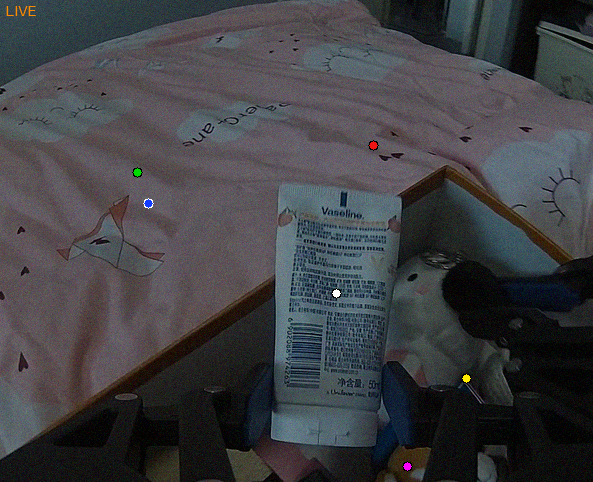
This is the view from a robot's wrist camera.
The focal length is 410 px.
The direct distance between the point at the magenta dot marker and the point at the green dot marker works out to 39.6 cm.
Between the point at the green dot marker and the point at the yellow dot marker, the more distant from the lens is the point at the green dot marker.
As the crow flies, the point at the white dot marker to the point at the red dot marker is 32.9 cm.
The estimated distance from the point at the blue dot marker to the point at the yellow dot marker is 33.1 cm.
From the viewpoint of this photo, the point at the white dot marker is 15.5 cm away.
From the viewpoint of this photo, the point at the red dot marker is 44.8 cm away.
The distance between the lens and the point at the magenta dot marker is 16.7 cm.
